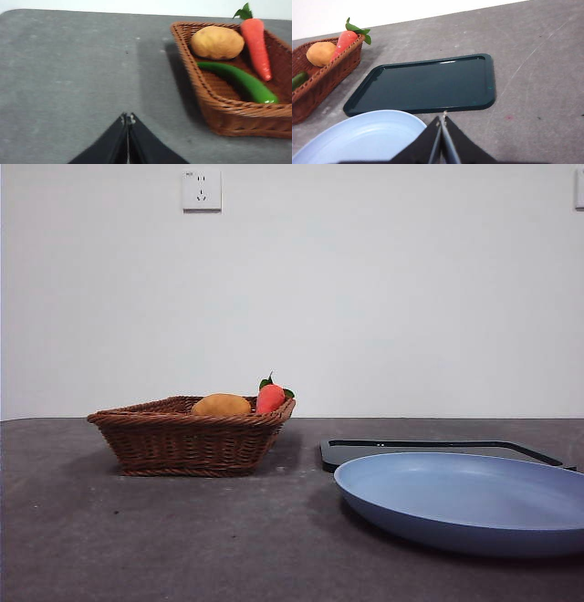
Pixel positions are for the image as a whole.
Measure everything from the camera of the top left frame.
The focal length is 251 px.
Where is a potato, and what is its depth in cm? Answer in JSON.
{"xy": [216, 42], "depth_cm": 44.9}
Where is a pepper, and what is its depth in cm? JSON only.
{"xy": [238, 81], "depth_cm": 37.0}
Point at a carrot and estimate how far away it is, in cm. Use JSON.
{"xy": [256, 47], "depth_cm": 44.8}
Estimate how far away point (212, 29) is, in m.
0.46
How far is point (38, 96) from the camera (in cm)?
36.7
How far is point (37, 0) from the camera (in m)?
0.72
